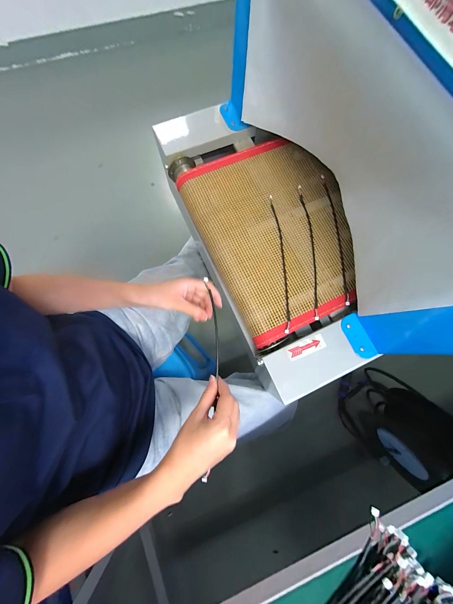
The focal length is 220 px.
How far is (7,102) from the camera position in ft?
4.982

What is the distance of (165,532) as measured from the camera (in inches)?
32.25

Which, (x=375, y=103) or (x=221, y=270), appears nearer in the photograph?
(x=375, y=103)

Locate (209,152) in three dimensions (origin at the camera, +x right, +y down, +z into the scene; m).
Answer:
(-0.040, -0.348, 0.512)

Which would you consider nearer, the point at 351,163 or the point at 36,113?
the point at 351,163

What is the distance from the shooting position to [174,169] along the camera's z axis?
0.493 metres

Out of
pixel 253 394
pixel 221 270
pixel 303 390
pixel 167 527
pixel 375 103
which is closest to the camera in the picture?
pixel 375 103

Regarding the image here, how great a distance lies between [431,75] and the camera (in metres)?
0.178

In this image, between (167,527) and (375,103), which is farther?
(167,527)

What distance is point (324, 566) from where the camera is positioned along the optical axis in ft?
0.717

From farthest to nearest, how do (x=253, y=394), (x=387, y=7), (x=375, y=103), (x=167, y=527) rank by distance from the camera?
(x=167, y=527) → (x=253, y=394) → (x=375, y=103) → (x=387, y=7)

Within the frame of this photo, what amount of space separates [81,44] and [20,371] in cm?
223.2

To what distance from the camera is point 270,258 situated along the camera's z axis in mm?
432

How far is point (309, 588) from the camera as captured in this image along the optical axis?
0.691ft

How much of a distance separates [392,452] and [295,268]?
81.4 centimetres

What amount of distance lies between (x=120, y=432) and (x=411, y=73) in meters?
0.567

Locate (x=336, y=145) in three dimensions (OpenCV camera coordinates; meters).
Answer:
(0.188, -0.266, 0.373)

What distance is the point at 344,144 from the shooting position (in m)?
0.360

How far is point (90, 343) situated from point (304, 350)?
0.351 metres

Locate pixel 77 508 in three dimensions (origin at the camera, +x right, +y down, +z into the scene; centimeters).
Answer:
(-17.7, 24.4, 26.0)

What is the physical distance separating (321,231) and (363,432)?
2.766 ft

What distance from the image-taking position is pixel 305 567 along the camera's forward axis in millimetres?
225

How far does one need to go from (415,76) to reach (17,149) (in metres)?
2.579
